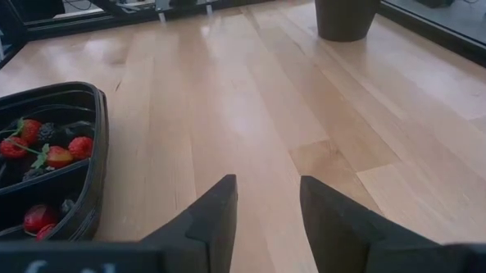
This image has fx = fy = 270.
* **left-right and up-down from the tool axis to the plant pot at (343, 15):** 13.4 cm right, 10.1 cm up
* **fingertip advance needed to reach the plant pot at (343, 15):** 34.6 cm
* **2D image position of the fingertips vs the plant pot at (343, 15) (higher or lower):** lower
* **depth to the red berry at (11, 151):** 27.4 cm
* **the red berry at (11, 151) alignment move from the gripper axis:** 25.7 cm left, 4.4 cm down
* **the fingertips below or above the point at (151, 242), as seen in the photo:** above
